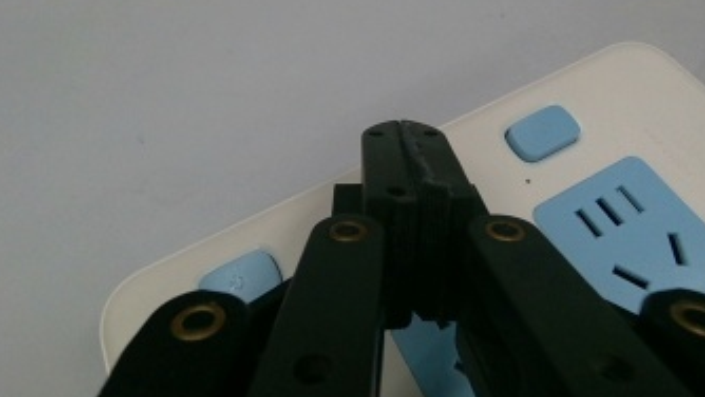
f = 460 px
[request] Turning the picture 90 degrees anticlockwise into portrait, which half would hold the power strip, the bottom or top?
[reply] top
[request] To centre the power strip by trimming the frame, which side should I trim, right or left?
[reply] left
